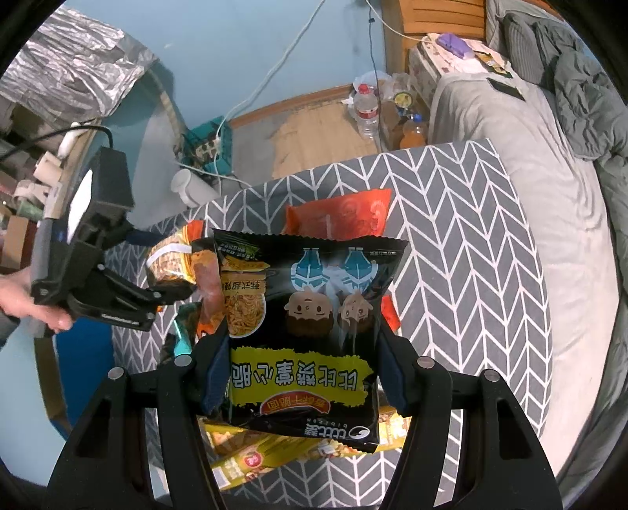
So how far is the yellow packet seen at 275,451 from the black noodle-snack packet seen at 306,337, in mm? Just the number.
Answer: 127
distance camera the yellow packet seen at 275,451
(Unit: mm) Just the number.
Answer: 136
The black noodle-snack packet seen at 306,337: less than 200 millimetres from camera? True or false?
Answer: true
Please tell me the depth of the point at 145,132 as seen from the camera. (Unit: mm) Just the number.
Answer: 857
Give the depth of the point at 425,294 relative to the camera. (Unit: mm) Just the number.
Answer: 194
